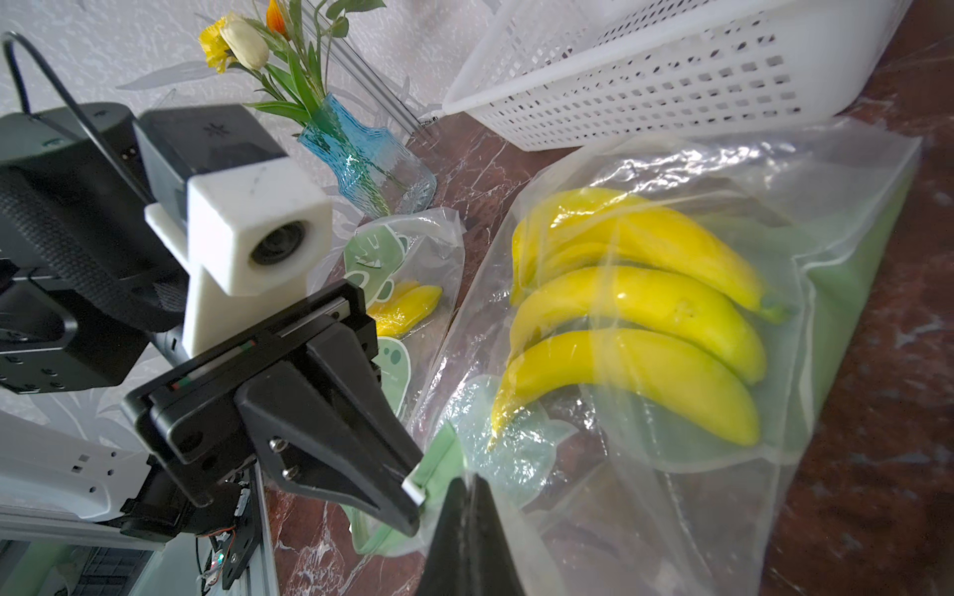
To keep the banana at (654, 299) in view, which half of the photo should you cover, the right or left?
=> left
If this photo were rotated a quarter turn anticlockwise, which part would the banana at (654, 299) end up in, bottom or top?
=> top
